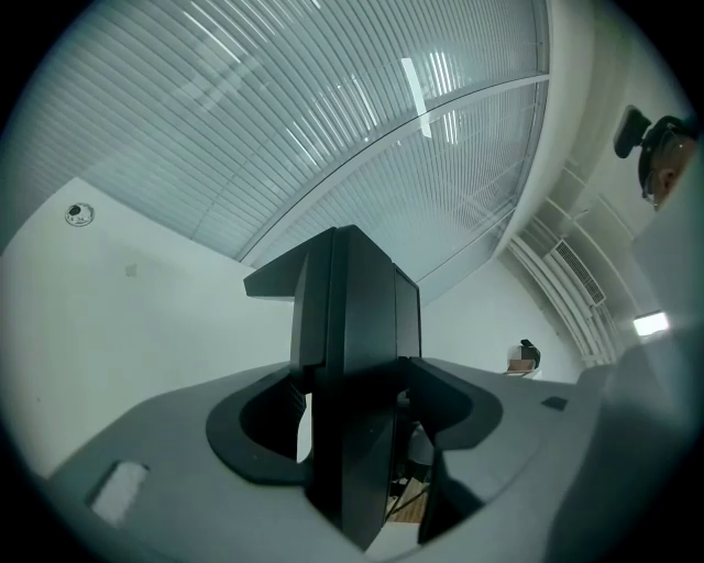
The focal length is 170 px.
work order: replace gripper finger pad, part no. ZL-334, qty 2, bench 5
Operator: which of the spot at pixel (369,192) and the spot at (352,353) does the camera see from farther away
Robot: the spot at pixel (369,192)
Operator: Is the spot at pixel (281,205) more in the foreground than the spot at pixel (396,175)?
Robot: yep
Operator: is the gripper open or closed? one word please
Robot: closed
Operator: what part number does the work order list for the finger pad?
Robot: the part number is ZL-334.
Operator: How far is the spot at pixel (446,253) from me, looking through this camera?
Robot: 118.0 cm
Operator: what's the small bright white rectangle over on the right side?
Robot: a ceiling light
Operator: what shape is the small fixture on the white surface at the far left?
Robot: it's round.
